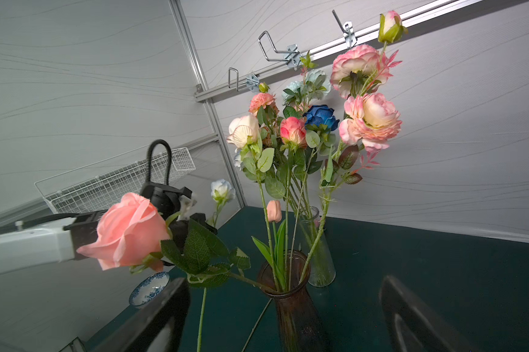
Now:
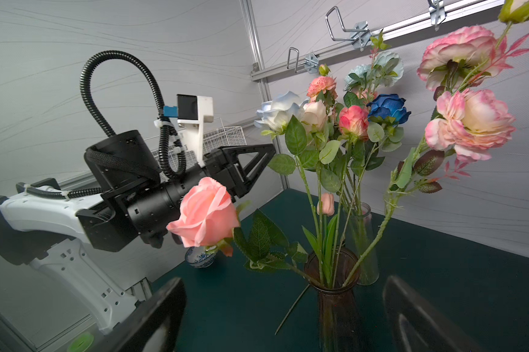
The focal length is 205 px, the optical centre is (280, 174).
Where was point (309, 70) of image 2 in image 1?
[252, 88]
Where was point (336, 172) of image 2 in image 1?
[280, 179]
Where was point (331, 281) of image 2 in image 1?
[286, 287]
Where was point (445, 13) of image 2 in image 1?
[356, 37]
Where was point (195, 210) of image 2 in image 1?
[113, 227]
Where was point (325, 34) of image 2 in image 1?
[262, 56]
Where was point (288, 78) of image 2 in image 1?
[233, 97]
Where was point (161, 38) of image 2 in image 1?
[86, 60]
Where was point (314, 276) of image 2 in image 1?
[269, 285]
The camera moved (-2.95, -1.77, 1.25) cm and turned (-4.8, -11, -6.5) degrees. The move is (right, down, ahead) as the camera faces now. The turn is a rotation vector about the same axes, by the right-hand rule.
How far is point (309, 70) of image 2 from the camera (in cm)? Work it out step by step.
Match in image 1: (252, 88)
Lens distortion: small, but non-square pixels can throw off triangulation
Depth by eye ≈ 76.1 cm
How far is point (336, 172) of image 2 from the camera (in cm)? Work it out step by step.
Match in image 1: (280, 179)
Lens distortion: small
Without the rotation = (280, 179) rotated by (4.8, 11, 6.5) degrees = (320, 164)
Disparity in x = 320 - 336 = -16 px
Pixels from centre = 320 - 280 = 40 px
Depth = (focal length · move right - pixels from centre · move ahead) / disparity = (205 · (-2.95) - 40 · 1.25) / (-16) = (-604.75 - 50) / (-16) = -654.75 / (-16) = 40.9 cm
